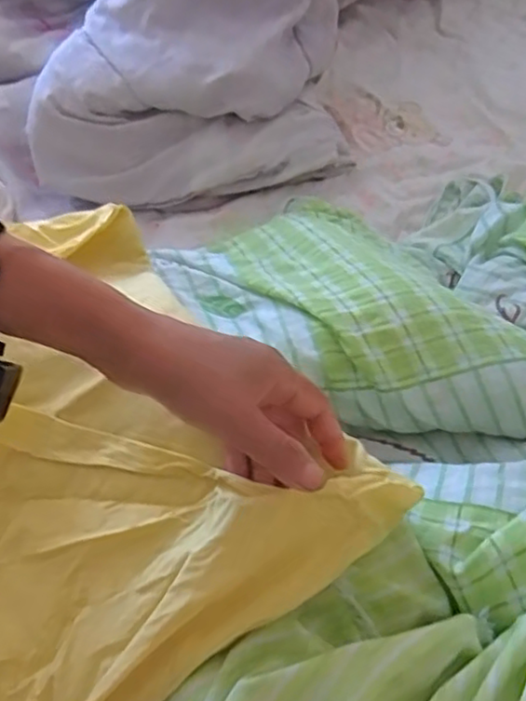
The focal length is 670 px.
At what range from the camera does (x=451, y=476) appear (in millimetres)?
444

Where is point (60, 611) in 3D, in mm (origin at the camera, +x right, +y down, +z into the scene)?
(-119, 156, 390)

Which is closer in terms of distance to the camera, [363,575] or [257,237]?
[363,575]

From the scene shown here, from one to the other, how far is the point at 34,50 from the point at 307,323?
49.9 centimetres

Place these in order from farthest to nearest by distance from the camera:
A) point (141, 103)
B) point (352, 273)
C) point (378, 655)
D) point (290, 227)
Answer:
point (141, 103) > point (290, 227) > point (352, 273) > point (378, 655)

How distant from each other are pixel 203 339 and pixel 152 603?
152 millimetres

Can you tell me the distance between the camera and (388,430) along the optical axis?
513mm

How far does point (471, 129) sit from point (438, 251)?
0.28 meters

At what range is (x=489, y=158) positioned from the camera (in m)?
0.79

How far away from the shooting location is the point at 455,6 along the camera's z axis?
987 millimetres

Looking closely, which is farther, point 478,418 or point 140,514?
point 478,418

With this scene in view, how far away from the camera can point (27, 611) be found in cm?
39.2

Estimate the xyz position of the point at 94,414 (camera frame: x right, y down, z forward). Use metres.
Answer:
(-0.104, 0.041, 0.417)

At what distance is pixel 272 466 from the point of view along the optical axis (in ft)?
1.06

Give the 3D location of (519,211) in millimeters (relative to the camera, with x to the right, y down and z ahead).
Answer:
(232, -123, 601)

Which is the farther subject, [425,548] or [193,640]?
[425,548]

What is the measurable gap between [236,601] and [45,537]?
5.27 inches

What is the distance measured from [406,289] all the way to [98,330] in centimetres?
28.3

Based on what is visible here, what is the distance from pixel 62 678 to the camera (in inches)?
14.45

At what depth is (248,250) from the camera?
24.55 inches

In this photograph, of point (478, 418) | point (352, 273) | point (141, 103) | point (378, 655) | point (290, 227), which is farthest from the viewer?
point (141, 103)

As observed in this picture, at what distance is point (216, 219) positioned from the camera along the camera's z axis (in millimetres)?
720

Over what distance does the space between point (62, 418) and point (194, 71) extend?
411 mm
